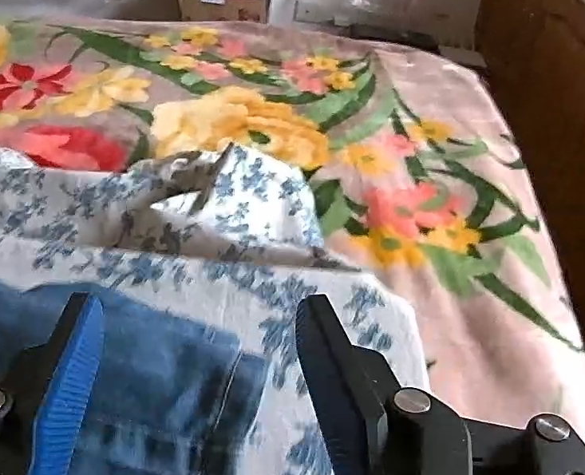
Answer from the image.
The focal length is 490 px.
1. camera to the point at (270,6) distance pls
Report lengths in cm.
164.1 centimetres
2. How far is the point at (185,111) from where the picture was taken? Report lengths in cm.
81.8 centimetres
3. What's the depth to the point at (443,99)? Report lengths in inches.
38.7 inches
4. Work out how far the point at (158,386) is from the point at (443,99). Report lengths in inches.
37.1 inches
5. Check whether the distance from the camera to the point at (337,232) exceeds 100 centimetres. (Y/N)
N
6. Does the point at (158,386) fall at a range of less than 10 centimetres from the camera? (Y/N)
N
